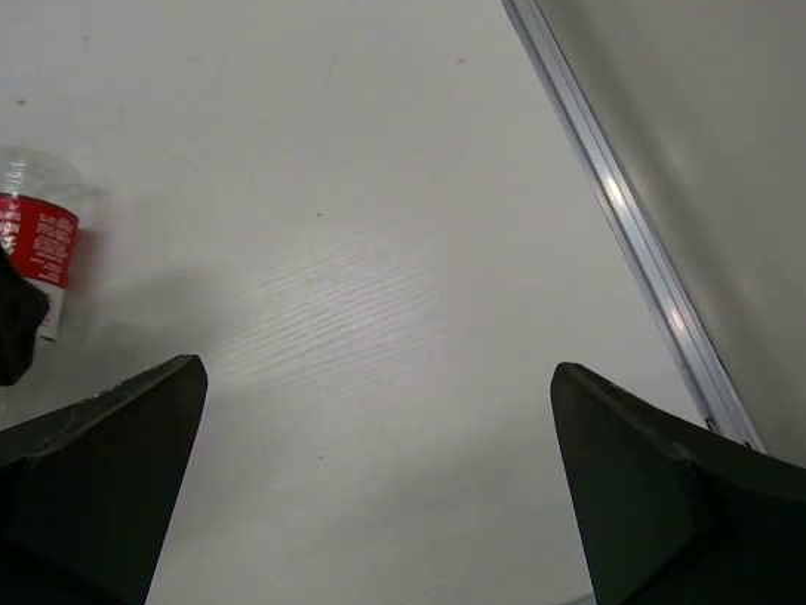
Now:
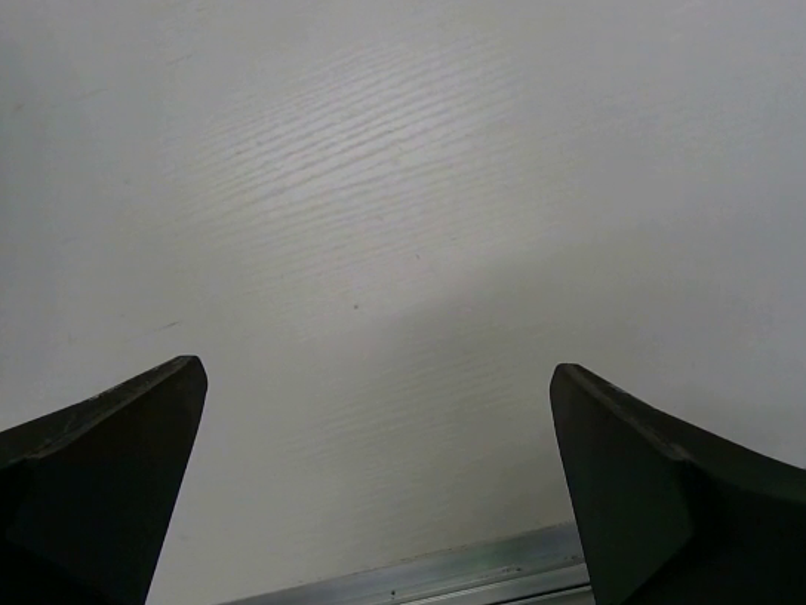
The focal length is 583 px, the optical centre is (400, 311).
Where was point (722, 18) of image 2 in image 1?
[563, 248]
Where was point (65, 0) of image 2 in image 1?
[105, 236]
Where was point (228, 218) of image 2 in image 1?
[221, 392]
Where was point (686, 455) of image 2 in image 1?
on the gripper
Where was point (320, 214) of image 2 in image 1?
[292, 386]
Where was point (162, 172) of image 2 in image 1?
hidden
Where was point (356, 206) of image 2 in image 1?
[320, 380]
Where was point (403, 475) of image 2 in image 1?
[361, 598]
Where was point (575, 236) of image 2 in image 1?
[481, 396]
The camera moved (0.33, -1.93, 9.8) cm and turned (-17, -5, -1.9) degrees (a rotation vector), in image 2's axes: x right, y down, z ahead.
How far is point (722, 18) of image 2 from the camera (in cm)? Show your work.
Match in image 1: (563, 248)
Lens distortion: small
Without the rotation = (563, 248) rotated by (17, 5, 1.9) degrees = (641, 64)
Shift in x = 641 - 722 = -81 px
Pixels from centre = 641 - 400 = 241 px
Depth = (focal length * move right - pixels from centre * move ahead) / shift = (583 * 0.33 - 241 * 9.8) / (-81) = (192.39 - 2361.8) / (-81) = -2169.41 / (-81) = 26.8 cm
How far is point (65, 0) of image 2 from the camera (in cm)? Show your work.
Match in image 1: (105, 236)
Lens distortion: small
Without the rotation = (105, 236) rotated by (17, 5, 1.9) degrees = (150, 45)
Shift in x = 150 - 65 = 85 px
Pixels from centre = 150 - 400 = -250 px
Depth = (focal length * move right - pixels from centre * move ahead) / shift = (583 * 0.33 - (-250) * 9.8) / 85 = (192.39 - (-2450)) / 85 = 2642.39 / 85 = 31.1 cm
